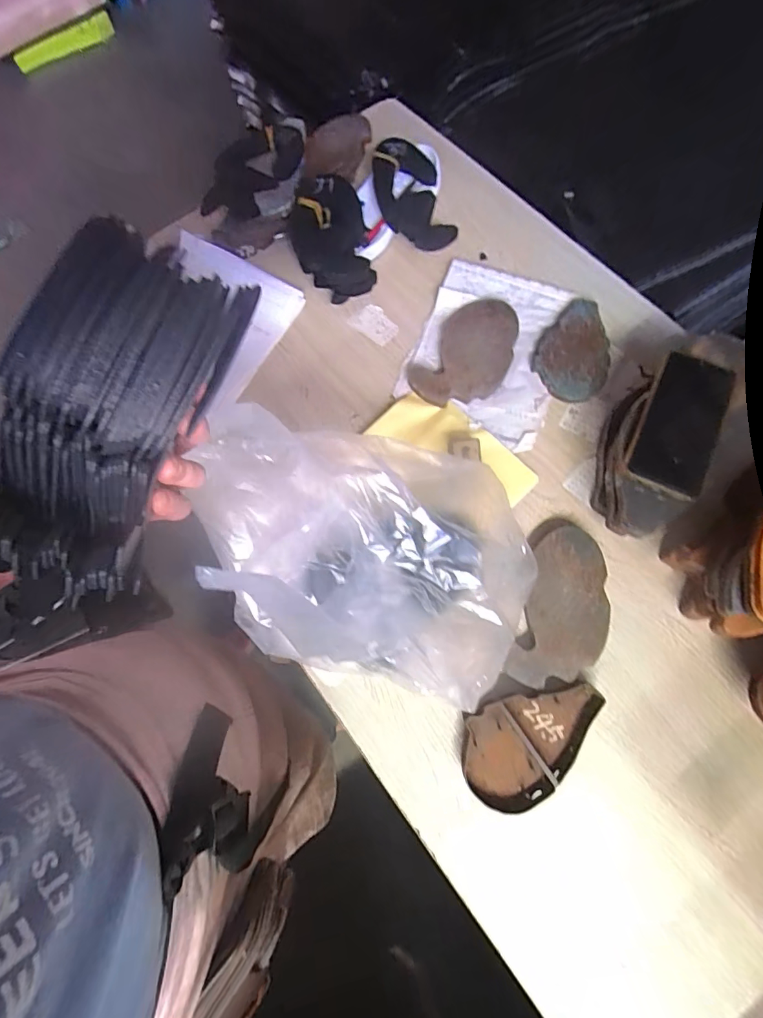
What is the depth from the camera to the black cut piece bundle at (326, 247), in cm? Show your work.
Edge pixels: (314, 177), (342, 303)
Physical size across the view ≈ 18.5 cm
Size in pixels = √((342 - 314)² + (303 - 177)²) = 129 px
Focal length ≈ 440 px
Distance = focal length × physical size / size in pixels = 440 × 18.5 / 129 = 63.1 cm
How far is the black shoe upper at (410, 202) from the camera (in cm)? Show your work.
Edge pixels: (391, 137), (429, 252)
Physical size across the view ≈ 18.5 cm
Size in pixels = √((429 - 391)² + (252 - 137)²) = 121 px
Distance = focal length × physical size / size in pixels = 440 × 18.5 / 121 = 67.3 cm
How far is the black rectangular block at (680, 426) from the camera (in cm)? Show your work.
Edge pixels: (704, 359), (659, 490)
Physical size across the view ≈ 14.6 cm
Size in pixels = √((704 - 659)² + (490 - 359)²) = 139 px
Distance = focal length × physical size / size in pixels = 440 × 14.6 / 139 = 46.2 cm
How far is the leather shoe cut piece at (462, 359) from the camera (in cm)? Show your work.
Edge pixels: (510, 306), (430, 404)
Physical size across the view ≈ 17.2 cm
Size in pixels = √((510 - 430)² + (404 - 306)²) = 127 px
Distance = focal length × physical size / size in pixels = 440 × 17.2 / 127 = 59.6 cm
